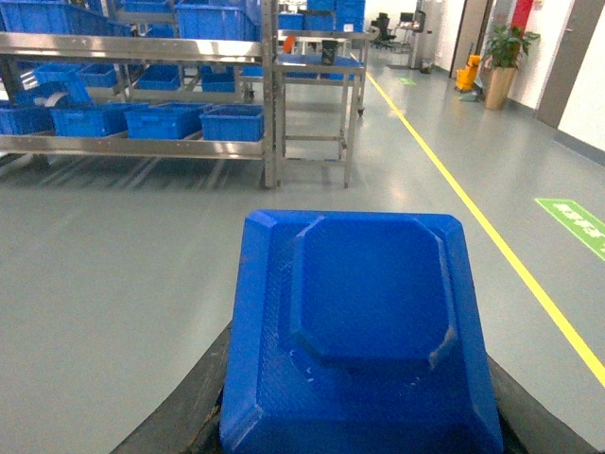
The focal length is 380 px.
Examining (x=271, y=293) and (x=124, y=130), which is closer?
(x=271, y=293)

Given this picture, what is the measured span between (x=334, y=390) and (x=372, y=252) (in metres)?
0.025

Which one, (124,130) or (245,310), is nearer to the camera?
(245,310)

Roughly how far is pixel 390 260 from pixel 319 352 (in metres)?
0.021

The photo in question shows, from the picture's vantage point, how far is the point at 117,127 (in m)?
2.386

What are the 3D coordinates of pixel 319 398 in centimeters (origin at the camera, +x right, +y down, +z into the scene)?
(0.1, 2.6, 6.1)

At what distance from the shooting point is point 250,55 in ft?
6.539

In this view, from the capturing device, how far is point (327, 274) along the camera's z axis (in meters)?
0.067

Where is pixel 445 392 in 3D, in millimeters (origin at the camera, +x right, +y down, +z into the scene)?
(22, 26, 63)

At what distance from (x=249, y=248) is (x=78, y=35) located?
99.22 inches

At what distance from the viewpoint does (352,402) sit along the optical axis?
0.202 ft

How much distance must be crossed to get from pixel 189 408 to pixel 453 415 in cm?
4.3

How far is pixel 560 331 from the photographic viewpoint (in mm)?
1495

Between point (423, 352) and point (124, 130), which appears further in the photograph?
point (124, 130)

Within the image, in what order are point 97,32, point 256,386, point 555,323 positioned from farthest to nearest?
point 97,32 > point 555,323 > point 256,386

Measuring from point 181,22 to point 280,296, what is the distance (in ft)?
7.377

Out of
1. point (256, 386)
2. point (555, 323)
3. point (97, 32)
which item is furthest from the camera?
point (97, 32)

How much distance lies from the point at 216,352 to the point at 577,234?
2.612 metres

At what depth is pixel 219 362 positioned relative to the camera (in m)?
0.071

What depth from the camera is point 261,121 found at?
2.323 meters

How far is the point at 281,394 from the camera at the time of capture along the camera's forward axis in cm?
6.0

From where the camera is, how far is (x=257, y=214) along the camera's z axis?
0.095m

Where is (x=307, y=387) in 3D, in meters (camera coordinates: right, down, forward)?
(-0.001, 0.024, 0.061)
